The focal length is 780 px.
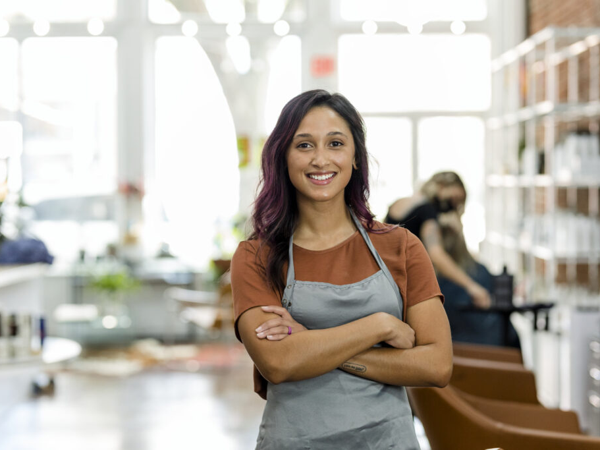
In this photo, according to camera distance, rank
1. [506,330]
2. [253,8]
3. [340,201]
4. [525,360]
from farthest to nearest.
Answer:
[253,8]
[525,360]
[506,330]
[340,201]

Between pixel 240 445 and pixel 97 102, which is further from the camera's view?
pixel 97 102

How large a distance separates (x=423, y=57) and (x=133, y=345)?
4580 millimetres

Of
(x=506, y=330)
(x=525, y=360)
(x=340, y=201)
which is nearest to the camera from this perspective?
(x=340, y=201)

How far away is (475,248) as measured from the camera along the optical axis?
29.4ft

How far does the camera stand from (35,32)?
8.77m

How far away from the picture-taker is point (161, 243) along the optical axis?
8804mm

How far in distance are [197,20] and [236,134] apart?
1349 mm

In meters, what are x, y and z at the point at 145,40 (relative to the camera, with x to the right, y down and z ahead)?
(-1.75, -2.09, 8.79)

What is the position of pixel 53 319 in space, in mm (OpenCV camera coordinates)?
(-2653, 1014, 8324)

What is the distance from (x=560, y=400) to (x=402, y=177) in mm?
4404

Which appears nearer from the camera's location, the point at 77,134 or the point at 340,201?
the point at 340,201

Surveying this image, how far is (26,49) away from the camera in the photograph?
8827mm

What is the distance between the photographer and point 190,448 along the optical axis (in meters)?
4.75

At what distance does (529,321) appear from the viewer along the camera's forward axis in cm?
656

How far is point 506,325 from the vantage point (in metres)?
4.67

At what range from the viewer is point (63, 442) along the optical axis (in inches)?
193

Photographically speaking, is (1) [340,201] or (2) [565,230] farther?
(2) [565,230]

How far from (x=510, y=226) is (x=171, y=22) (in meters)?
4.37

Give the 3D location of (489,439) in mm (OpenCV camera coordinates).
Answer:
(640, 722, 2624)

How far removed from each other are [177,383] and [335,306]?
498 cm

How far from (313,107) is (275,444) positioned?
0.78 metres

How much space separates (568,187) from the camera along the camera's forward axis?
245 inches
